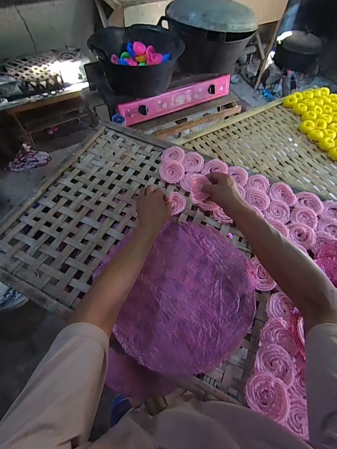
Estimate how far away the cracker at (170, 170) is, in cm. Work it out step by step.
Edges: (158, 172), (184, 172)
Real size ≈ 8.1 cm
Size in pixels = 184 − 158 = 26 px
Focal length ≈ 210 px
Depth = focal length × real size / size in pixels = 210 × 8.1 / 26 = 65.4 cm
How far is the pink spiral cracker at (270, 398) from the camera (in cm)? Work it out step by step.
Edges: (246, 384), (290, 407)
Real size ≈ 9.3 cm
Size in pixels = √((290 − 246)² + (407 − 384)²) = 50 px
Depth = focal length × real size / size in pixels = 210 × 9.3 / 50 = 39.1 cm
